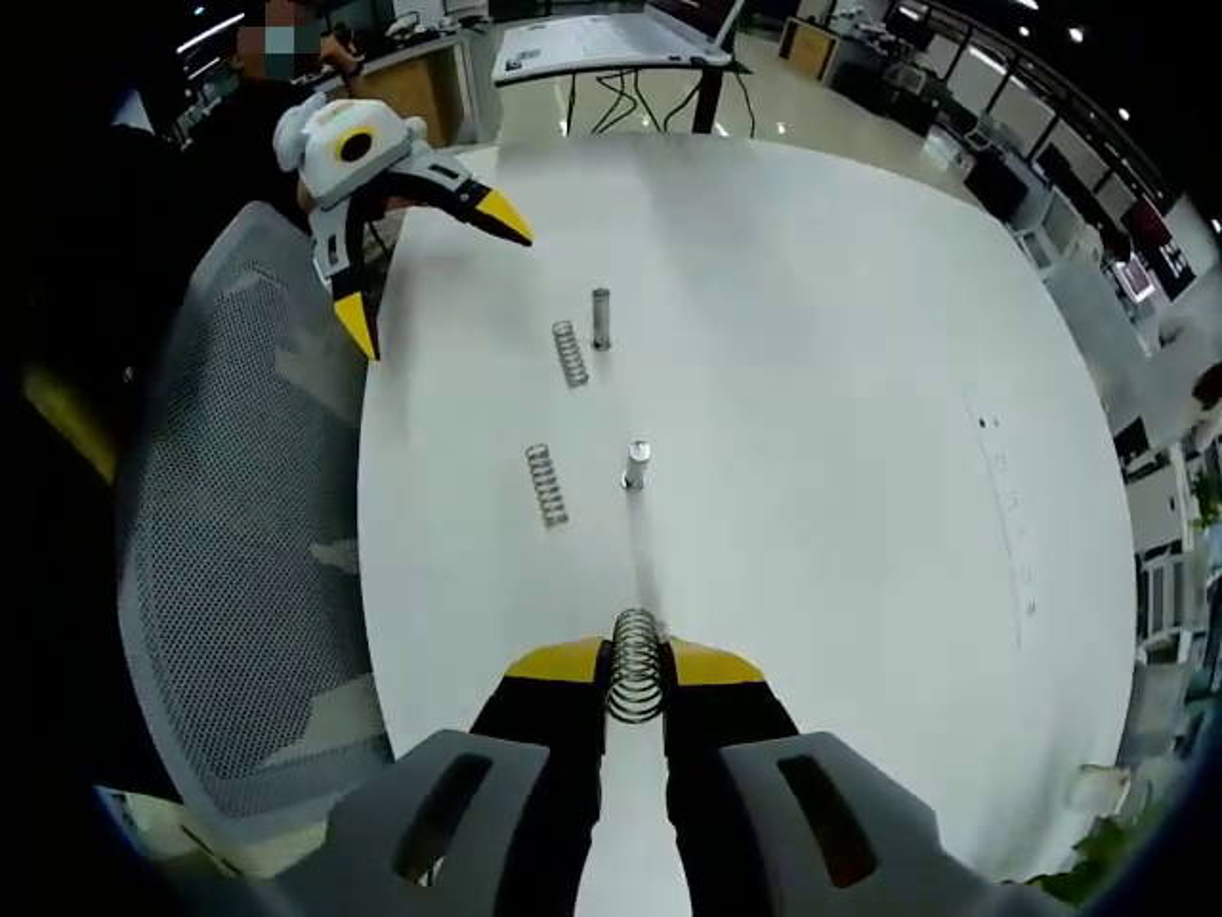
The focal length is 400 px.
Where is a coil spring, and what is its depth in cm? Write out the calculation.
Position in the image: (545, 482)
Opposite edges: (534, 446), (557, 523)
Span in the image = √((557 - 534)² + (523 - 446)²) = 80 px
Actual span ≈ 5.4 cm
Distance = focal length × actual span / span in the image = 400 × 5.4 / 80 = 27.0 cm
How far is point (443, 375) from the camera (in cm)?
28.6
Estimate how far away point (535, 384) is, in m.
0.287
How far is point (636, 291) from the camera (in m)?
0.320
